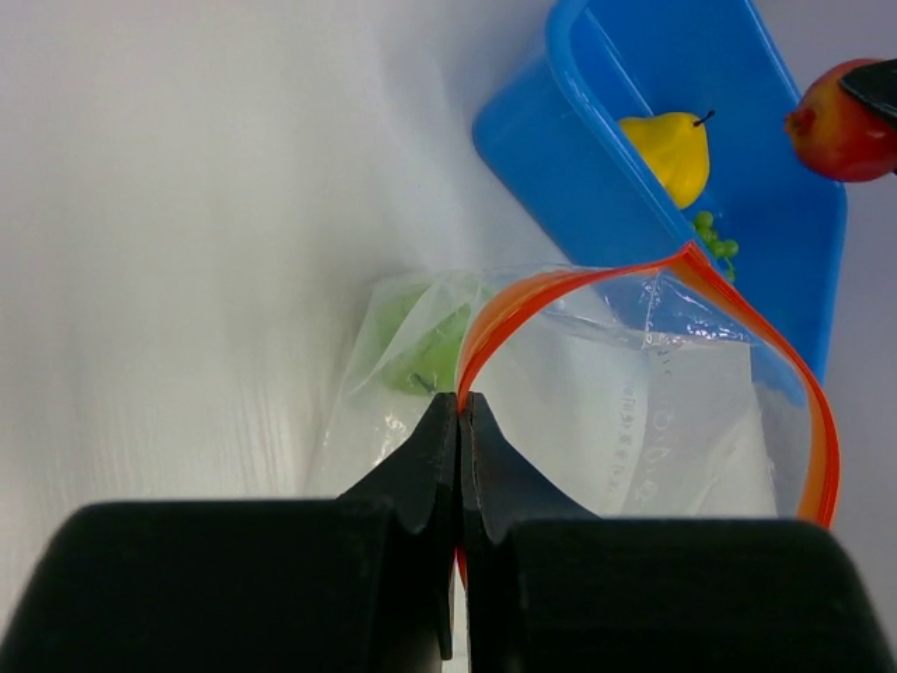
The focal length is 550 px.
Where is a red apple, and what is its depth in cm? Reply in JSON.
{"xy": [845, 143], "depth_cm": 34.5}
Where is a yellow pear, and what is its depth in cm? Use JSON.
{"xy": [670, 140], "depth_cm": 48.1}
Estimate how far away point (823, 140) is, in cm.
35.3
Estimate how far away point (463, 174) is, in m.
0.43
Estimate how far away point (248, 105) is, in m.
0.33
